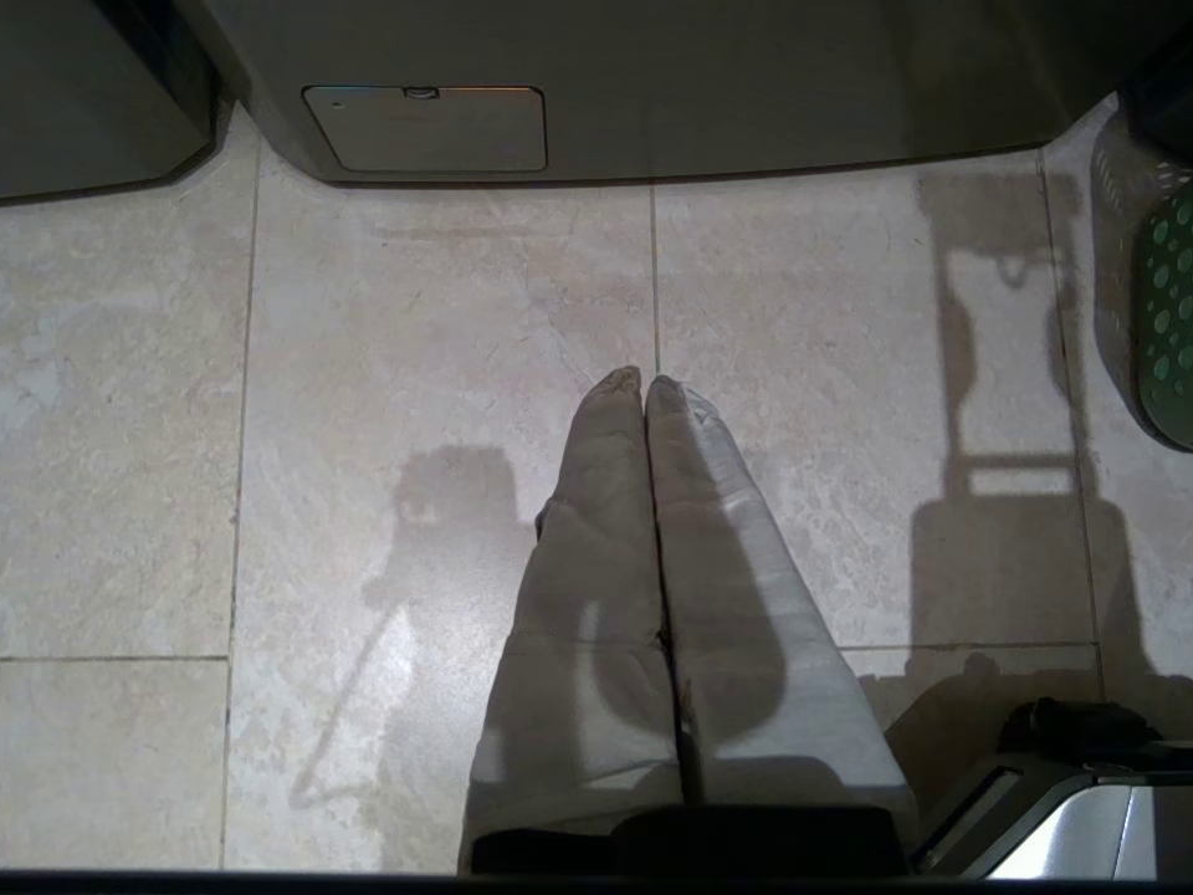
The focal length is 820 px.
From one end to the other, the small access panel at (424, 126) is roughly 16 centimetres.
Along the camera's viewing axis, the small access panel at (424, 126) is 58 centimetres out.
